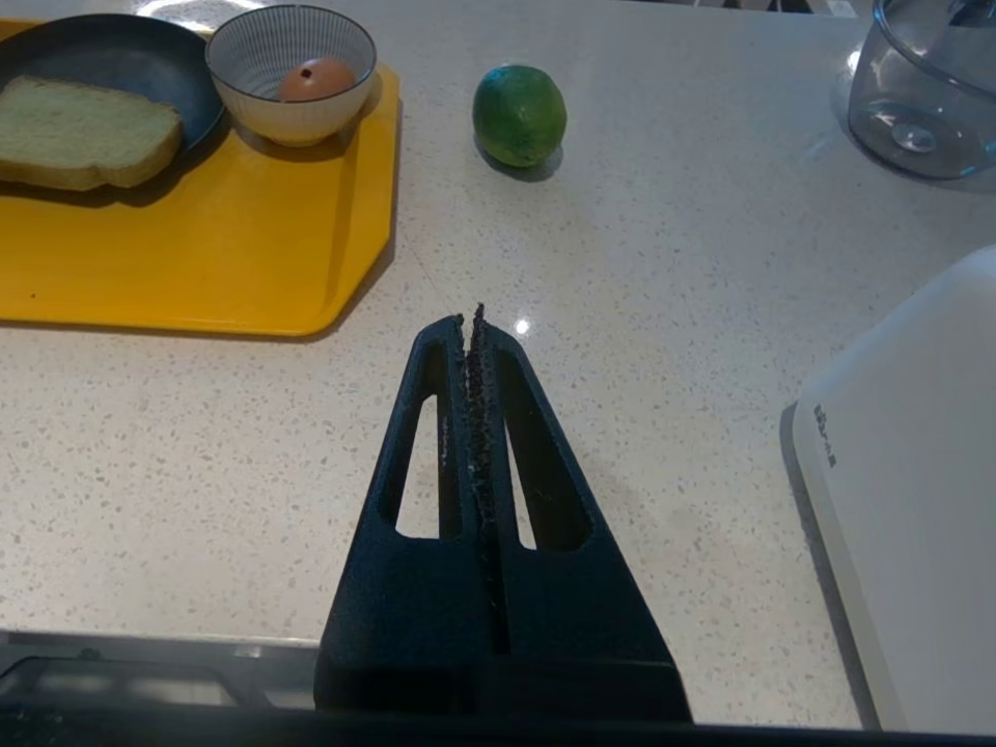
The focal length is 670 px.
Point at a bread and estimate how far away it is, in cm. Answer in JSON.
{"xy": [64, 132], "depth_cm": 44.8}
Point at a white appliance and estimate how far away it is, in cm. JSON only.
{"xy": [937, 468], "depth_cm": 27.0}
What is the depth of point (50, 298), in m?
0.415
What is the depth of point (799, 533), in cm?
36.0
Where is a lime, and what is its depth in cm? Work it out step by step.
Location: (518, 112)
Opposite edges: (514, 169), (525, 65)
Size in the image = sqrt((525 - 514)^2 + (169 - 65)^2) = 105 px
True size: about 7.1 cm
Depth = focal length * true size / size in the image = 670 * 7.1 / 105 = 45.3 cm
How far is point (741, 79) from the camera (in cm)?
57.7
